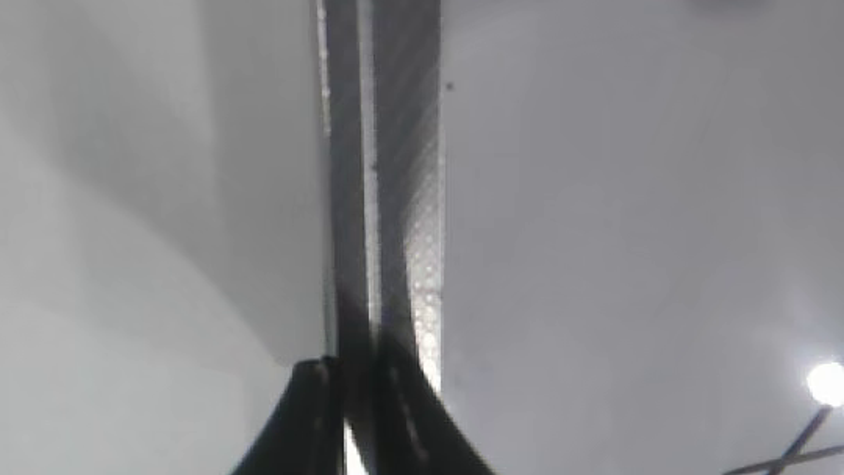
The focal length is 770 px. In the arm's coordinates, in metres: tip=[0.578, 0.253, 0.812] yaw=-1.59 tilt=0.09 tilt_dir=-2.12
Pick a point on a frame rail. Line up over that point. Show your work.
Frame rail: at (383, 100)
Going straight down, the gripper lands at: (356, 406)
Offset right in the image ≈ 0.003 m
Offset up in the image ≈ 0.053 m
Image right, in the arm's axes = (cos(yaw), sin(yaw)) = (cos(-1.59), sin(-1.59)) = (-0.019, -1.000)
Image up, in the arm's axes = (-sin(yaw), cos(yaw)) = (1.000, -0.019)
Move = offset right · image right + offset up · image up = 0.003 · (-0.019, -1.000) + 0.053 · (1.000, -0.019) = (0.053, -0.004) m
Target = tip + move = (0.578, 0.253) + (0.053, -0.004) = (0.631, 0.249) m
Distance to move = √(0.053² + (-0.004)²) = 0.053 m
Lined up before the move (within 0.02 m)? 0.053 ≥ 0.02, so no
